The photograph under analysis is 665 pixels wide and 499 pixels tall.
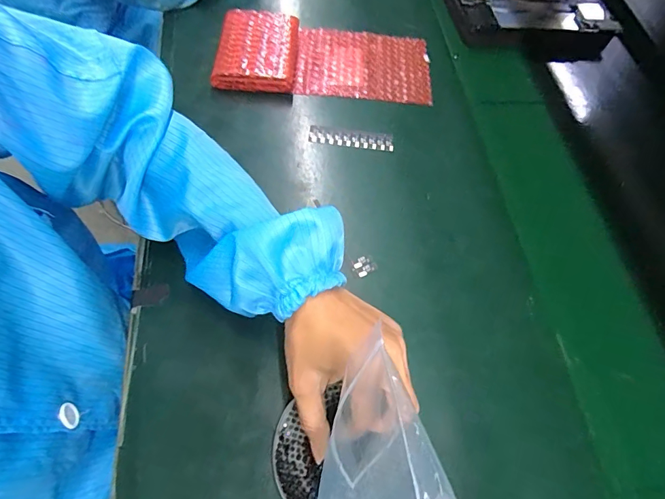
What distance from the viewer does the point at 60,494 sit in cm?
30.0

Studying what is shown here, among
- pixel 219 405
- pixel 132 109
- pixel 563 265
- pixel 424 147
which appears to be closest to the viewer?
pixel 132 109

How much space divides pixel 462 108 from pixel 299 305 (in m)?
0.36

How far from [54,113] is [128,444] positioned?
247mm

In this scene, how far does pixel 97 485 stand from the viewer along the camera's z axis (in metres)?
0.33

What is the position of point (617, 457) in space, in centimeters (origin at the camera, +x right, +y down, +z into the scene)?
(24.5, 17.9, 33.7)

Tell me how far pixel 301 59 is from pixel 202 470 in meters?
0.45

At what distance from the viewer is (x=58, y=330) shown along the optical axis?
29.3 centimetres

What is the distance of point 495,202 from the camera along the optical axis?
41.9 cm

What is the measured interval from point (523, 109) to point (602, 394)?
338mm

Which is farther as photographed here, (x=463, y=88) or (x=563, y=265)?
(x=463, y=88)

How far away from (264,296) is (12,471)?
18.8 centimetres

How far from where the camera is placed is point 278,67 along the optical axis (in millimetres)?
467

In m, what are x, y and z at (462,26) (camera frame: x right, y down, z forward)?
(0.181, -0.311, 0.548)

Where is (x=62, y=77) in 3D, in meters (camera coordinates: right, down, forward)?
(-0.171, -0.109, 0.253)

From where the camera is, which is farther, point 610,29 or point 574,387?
point 610,29

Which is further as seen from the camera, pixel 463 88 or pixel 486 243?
pixel 463 88

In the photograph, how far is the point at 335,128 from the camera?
1.514 ft

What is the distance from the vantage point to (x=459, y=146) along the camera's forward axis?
456mm

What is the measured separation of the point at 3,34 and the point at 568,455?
19.85 inches

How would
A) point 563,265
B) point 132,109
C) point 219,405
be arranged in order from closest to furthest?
1. point 132,109
2. point 219,405
3. point 563,265

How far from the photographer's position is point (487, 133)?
464mm

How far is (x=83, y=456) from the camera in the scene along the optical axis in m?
0.32
